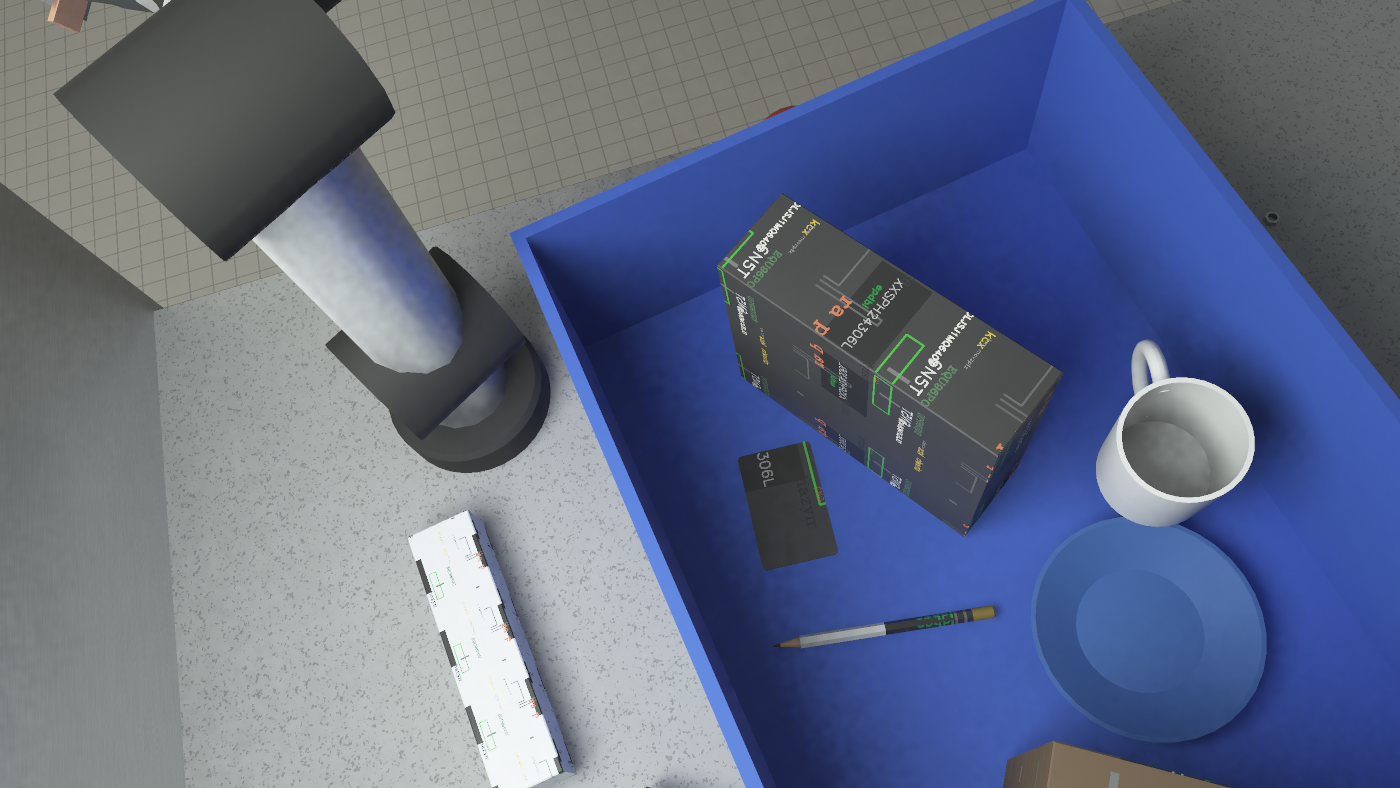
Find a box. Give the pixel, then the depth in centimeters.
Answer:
(490,656), 71.0 centimeters

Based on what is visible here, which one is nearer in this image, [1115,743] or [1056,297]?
[1115,743]

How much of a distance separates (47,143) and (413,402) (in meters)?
1.73

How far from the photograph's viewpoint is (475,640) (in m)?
0.72

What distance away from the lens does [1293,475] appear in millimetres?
683

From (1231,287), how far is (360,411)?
0.62 meters

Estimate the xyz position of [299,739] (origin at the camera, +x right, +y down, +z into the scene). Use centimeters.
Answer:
(-27.9, 24.0, 74.3)

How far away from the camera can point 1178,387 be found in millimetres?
628

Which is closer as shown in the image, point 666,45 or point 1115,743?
point 1115,743

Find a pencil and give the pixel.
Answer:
(891,627)

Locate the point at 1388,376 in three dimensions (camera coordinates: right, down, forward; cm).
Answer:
(48.1, -1.2, 74.5)

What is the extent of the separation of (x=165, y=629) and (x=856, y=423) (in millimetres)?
517

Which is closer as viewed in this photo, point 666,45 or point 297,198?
point 297,198

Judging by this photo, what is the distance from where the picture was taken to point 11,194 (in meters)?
0.74

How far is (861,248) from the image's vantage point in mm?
634

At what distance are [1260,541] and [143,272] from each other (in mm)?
1789

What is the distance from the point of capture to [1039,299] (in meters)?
0.80

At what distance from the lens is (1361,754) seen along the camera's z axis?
2.153ft

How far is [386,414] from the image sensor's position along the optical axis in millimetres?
829
